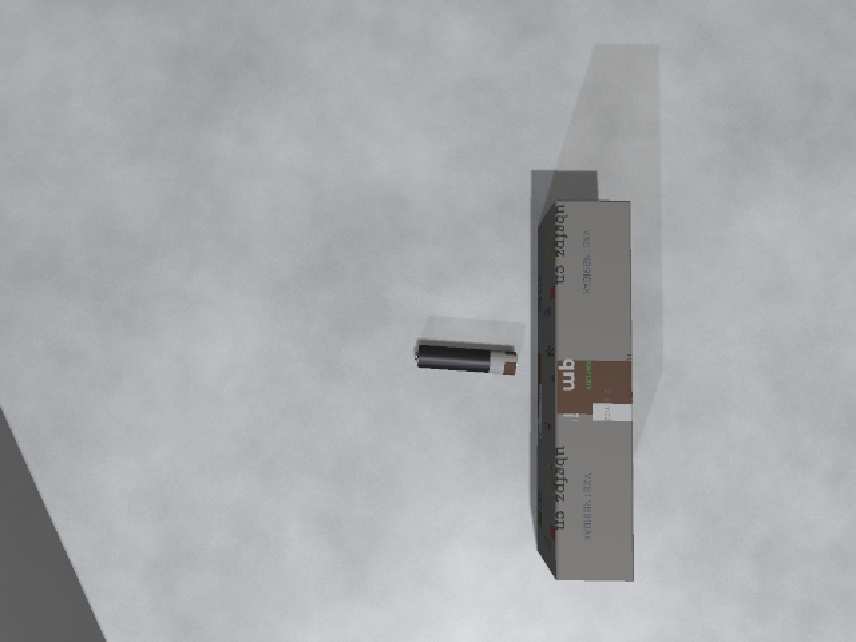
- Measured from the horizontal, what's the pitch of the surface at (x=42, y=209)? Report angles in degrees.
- About 0°
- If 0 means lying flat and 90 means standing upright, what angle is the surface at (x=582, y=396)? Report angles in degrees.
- About 0°
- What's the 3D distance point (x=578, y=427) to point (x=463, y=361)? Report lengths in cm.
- About 6 centimeters
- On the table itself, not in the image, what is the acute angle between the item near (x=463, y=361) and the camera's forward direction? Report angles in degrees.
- About 83°
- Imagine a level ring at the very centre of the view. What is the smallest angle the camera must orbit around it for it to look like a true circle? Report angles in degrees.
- About 5°
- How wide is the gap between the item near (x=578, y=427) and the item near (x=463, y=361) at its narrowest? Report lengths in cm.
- About 1 centimeter
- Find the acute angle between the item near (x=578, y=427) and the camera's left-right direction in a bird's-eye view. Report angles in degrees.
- About 89°
